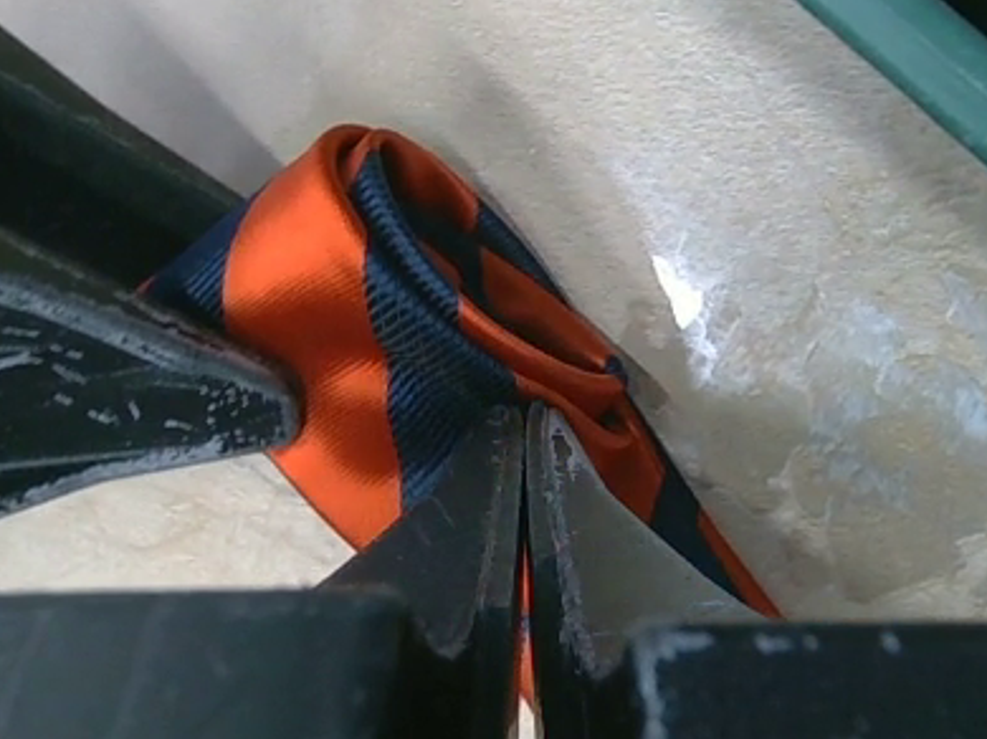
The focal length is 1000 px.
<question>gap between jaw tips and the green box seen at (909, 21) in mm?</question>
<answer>99 millimetres.</answer>
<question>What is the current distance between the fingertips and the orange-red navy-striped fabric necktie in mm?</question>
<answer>37 millimetres.</answer>
